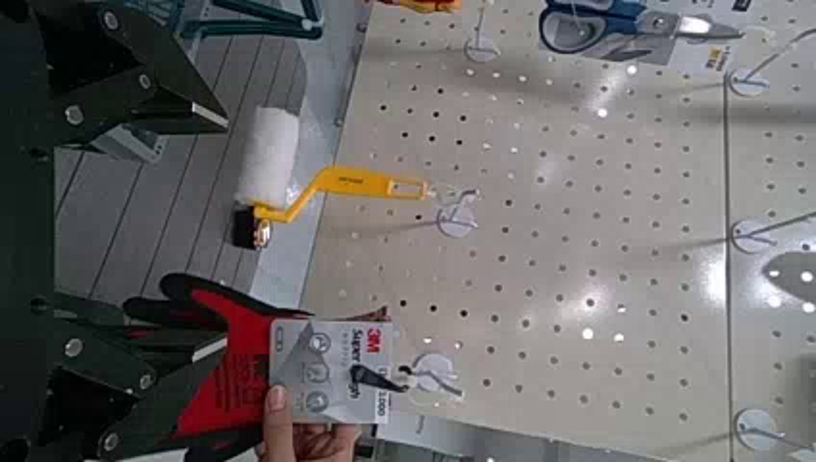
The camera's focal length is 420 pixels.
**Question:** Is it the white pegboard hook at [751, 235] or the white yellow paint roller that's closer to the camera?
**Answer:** The white yellow paint roller.

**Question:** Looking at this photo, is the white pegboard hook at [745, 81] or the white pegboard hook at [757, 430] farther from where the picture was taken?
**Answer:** The white pegboard hook at [745, 81].

